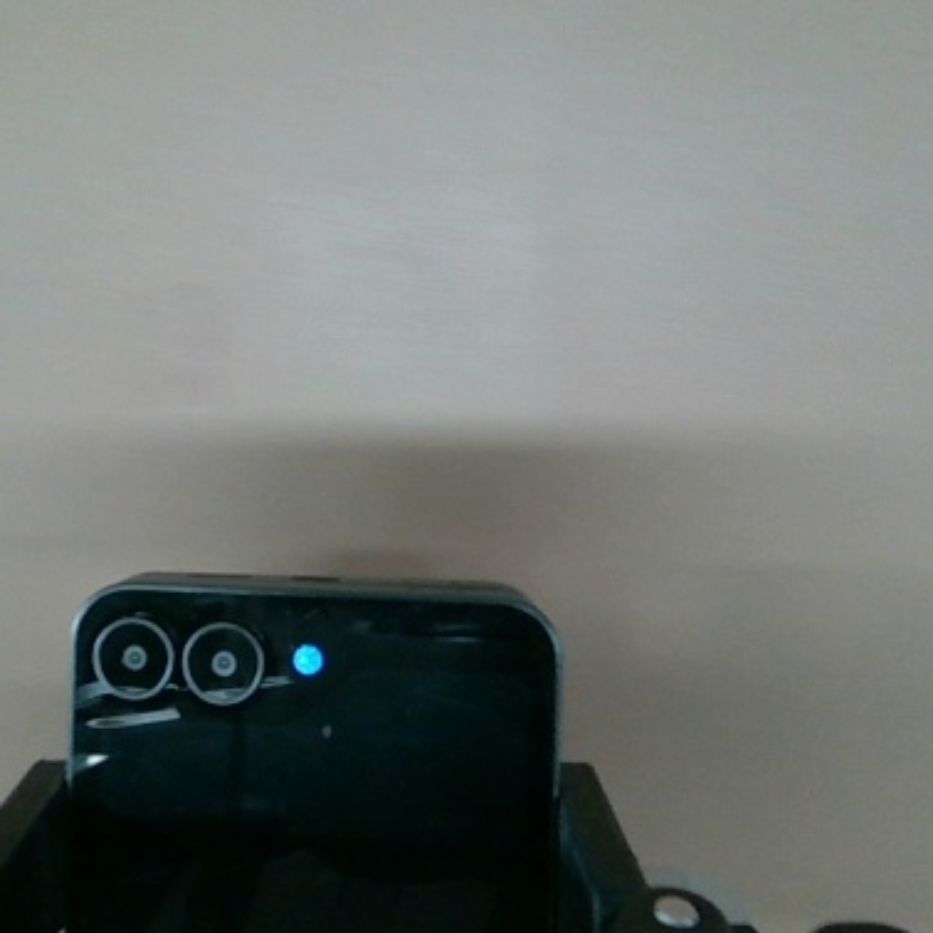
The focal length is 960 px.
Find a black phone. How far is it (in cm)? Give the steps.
Location: (312, 761)
Edge pixels: (73, 795), (557, 805)
Apparent size = √((557 − 73)² + (805 − 795)²) = 484 px
True size ≈ 7.0 cm
Distance = focal length × true size / apparent size = 960 × 7.0 / 484 = 13.9 cm
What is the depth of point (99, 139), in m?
0.234
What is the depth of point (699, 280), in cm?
22.5
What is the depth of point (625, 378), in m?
0.229
